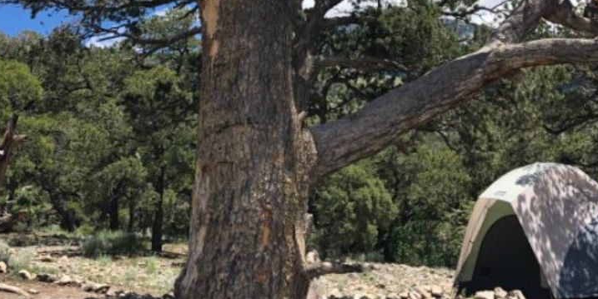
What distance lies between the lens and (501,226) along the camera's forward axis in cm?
1236

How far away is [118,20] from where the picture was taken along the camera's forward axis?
9.85m

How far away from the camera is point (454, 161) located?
84.0 ft

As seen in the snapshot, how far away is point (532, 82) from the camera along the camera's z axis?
39.1 feet

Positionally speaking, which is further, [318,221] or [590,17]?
[318,221]

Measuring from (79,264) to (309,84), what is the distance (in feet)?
29.2

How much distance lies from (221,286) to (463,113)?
7.64 metres

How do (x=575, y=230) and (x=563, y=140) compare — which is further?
(x=563, y=140)

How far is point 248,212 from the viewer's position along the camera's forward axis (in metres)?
4.11

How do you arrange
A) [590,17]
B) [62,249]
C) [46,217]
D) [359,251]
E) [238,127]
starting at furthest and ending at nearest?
[46,217], [359,251], [62,249], [590,17], [238,127]

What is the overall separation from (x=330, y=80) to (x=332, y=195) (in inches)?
471

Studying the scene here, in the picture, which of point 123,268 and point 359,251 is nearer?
point 123,268

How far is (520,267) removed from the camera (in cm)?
1191

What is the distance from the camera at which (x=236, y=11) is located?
171 inches

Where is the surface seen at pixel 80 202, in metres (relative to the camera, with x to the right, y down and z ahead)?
(-7.96, 1.94, 28.63)

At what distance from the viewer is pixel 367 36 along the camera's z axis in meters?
10.3

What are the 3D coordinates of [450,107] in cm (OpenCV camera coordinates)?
(99, -27, 509)

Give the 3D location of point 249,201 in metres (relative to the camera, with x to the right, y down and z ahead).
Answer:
(-0.26, 0.28, 4.12)

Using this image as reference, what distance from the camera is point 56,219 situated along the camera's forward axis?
3657 cm

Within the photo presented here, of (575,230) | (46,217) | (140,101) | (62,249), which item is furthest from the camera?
(46,217)

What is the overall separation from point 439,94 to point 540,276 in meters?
7.30

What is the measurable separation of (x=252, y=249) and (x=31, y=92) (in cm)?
1755

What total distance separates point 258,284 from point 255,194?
0.47 metres
